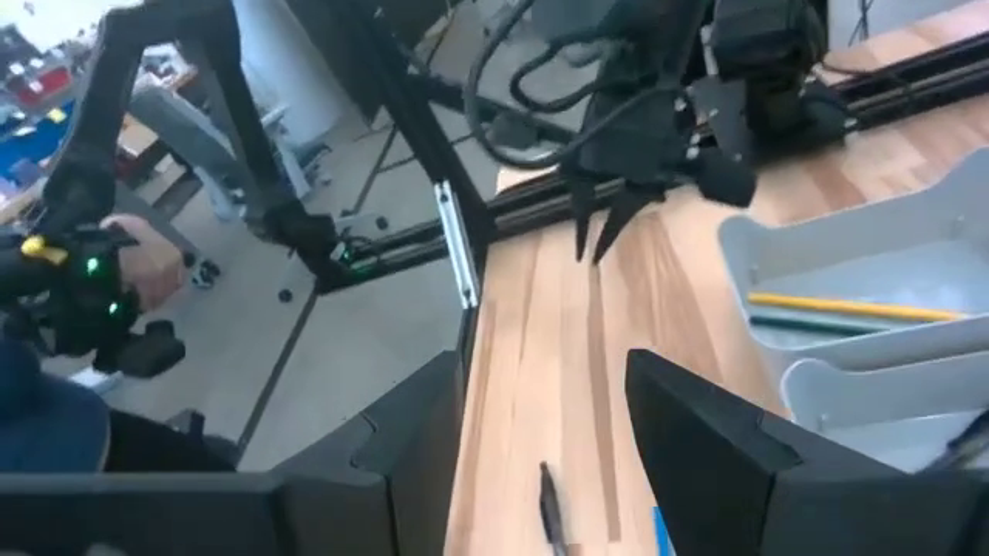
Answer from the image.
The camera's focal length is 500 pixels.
- the adjoining tray at pixel [898, 249] forward distance from tips along the tool axis: 11.5 in
- gripper advance to level with the yellow pencil: 10.3 in
- side shift to align with the adjoining tray at pixel [898, 249]: 12.4 in right
